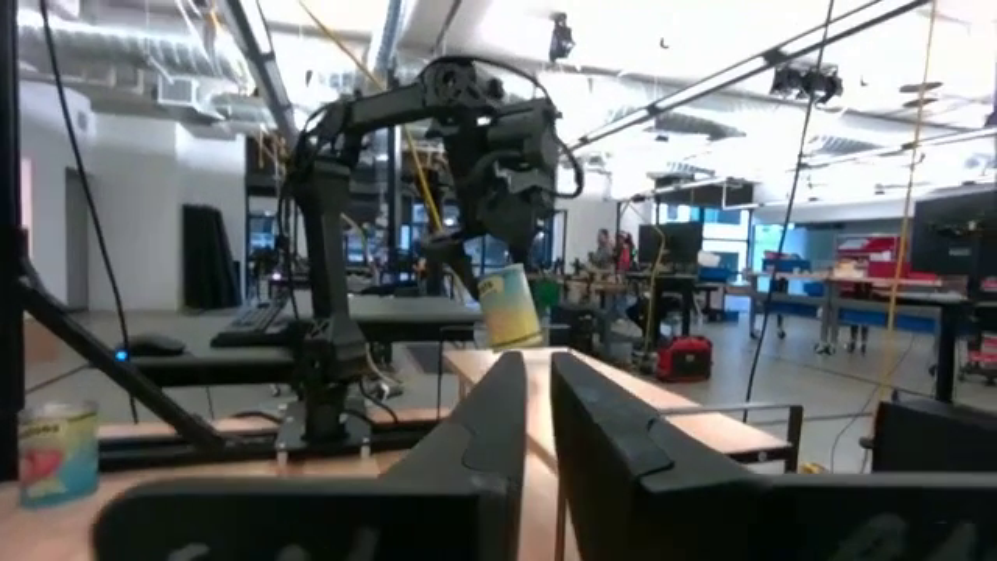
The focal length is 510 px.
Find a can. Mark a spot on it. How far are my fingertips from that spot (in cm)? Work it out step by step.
Where the fingertips would meet: at (543, 371), depth ≈ 10.9 cm
Can: at (56, 426), depth ≈ 52.9 cm
Forward = object depth − fingertip depth = 52.9 − 10.9 = 42.0 cm
Right of the fingertips ≈ -47.5 cm
Down from the fingertips ≈ 13.1 cm
Distance = √(forward² + right² + down²) = √(42.0² + (-47.5)² + 13.1²) = 64.7 cm
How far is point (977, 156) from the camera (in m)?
4.947
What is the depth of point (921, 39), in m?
4.013
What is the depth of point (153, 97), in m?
4.498
